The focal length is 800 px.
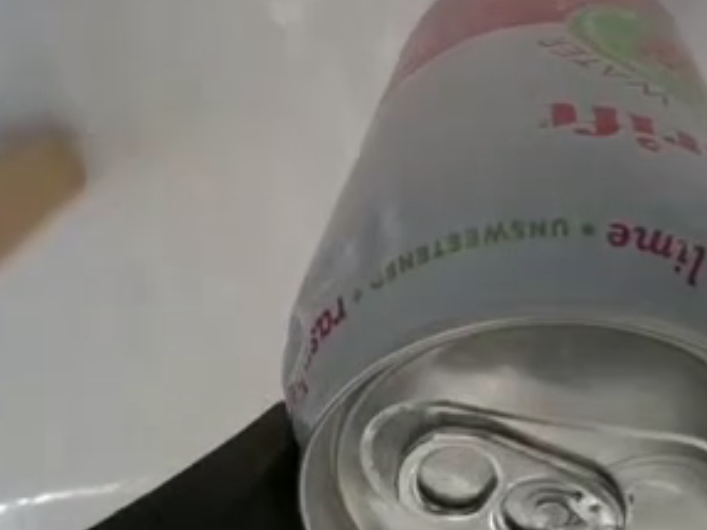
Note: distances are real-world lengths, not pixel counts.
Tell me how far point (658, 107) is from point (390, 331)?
4.9cm

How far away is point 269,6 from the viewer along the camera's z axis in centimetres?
21.3

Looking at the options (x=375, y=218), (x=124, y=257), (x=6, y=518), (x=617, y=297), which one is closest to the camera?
(x=617, y=297)

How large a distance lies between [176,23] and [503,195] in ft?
0.539

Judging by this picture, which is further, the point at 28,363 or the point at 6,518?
the point at 6,518

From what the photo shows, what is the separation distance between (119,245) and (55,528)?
170mm

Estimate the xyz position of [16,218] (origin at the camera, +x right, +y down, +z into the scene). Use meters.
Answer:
(-0.077, -0.011, 0.193)

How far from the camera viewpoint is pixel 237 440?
92 millimetres

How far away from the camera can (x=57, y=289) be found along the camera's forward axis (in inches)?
11.28

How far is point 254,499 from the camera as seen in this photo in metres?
0.079

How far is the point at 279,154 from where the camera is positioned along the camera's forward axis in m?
0.237

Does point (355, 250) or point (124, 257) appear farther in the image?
point (124, 257)

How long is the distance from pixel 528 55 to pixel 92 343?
22.7 cm

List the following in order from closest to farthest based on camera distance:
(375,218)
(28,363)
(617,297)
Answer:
1. (617,297)
2. (375,218)
3. (28,363)

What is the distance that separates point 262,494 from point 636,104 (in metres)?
0.064

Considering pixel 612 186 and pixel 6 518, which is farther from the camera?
pixel 6 518

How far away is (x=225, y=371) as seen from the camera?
11.42 inches

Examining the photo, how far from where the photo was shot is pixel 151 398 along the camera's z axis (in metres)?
0.307

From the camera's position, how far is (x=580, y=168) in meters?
0.082

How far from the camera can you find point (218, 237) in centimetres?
25.8

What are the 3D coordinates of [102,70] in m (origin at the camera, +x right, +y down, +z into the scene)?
(-0.070, -0.055, 0.236)

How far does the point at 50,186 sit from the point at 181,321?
3.39 inches

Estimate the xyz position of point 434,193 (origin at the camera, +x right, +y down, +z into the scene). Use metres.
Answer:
(0.009, -0.008, 0.087)
